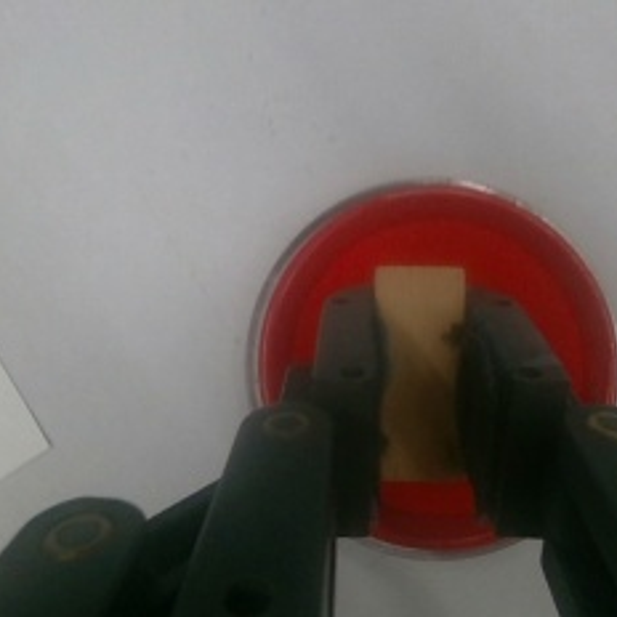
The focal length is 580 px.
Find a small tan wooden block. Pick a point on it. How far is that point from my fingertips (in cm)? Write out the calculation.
Where the fingertips would meet: at (414, 352), depth: about 11.2 cm
Small tan wooden block: at (421, 386), depth: about 9.7 cm
Forward = object depth - fingertip depth = 9.7 - 11.2 = -1.5 cm
Right of the fingertips: about 0.0 cm
Down from the fingertips: about 0.5 cm
Distance = sqrt(forward^2 + right^2 + down^2) = sqrt((-1.5)^2 + 0.0^2 + 0.5^2) = 1.6 cm
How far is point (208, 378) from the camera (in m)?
0.131
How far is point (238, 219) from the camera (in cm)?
13.6
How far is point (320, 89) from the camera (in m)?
0.140
